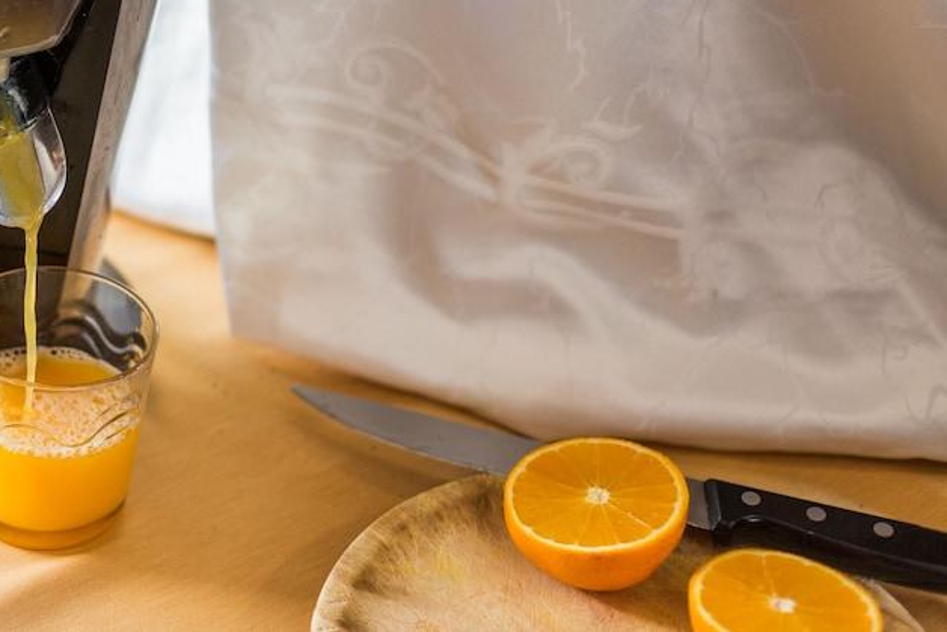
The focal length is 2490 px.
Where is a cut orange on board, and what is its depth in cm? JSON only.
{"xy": [596, 510], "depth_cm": 93.3}
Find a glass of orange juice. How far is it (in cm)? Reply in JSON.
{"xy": [52, 417], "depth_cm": 93.7}
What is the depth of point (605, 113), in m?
1.01
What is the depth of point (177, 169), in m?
1.14
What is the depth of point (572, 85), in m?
1.01
